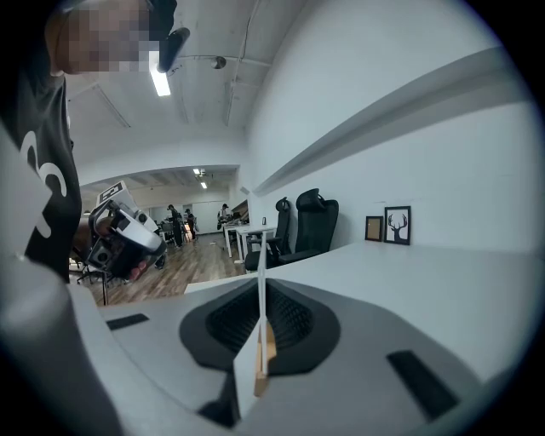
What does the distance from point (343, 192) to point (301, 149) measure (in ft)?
1.642

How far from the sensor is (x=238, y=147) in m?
2.568

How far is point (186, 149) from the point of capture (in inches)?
85.36

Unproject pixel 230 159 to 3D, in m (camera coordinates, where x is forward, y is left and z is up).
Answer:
(2.503, 0.814, 1.218)

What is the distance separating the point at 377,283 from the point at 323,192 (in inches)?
34.18

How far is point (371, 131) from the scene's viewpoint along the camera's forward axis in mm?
556

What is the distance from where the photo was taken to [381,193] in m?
0.589

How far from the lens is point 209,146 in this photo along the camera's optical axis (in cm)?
233.6

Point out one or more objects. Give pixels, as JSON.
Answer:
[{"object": "holder", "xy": [266, 349]}, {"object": "card", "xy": [258, 375]}]

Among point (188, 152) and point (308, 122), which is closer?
point (308, 122)

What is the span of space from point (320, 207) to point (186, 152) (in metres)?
2.708

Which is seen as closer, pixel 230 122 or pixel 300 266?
pixel 300 266

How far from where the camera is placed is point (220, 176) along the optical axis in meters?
4.299

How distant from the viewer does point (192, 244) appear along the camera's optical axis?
4404mm

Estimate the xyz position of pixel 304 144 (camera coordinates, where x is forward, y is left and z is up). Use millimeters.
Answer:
(942, -284, 595)

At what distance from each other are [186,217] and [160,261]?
8.140 ft

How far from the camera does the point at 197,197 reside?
4537 mm

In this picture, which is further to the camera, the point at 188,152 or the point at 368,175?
the point at 188,152
